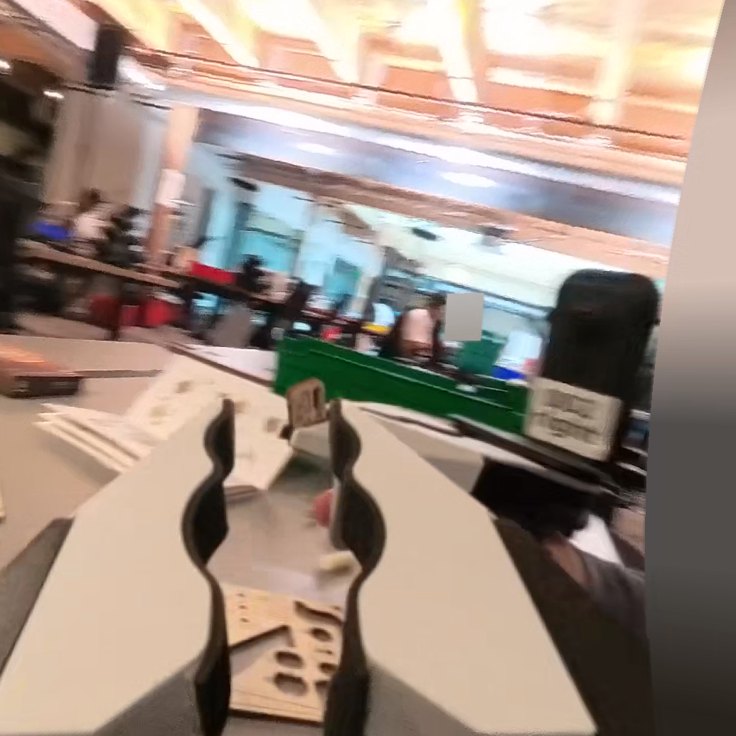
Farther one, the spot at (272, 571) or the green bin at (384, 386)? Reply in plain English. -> Between the spot at (272, 571) and the green bin at (384, 386), the greater distance from the camera belongs to the green bin at (384, 386).
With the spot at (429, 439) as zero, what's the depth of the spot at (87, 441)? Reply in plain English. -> How much farther the spot at (87, 441) is than the spot at (429, 439) from the camera: 21.5 cm.
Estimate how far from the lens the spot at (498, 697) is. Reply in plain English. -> The camera sees the spot at (498, 697) at a depth of 6.4 cm.
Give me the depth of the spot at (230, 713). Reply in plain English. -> The camera's distance to the spot at (230, 713) comes out to 19.0 cm.
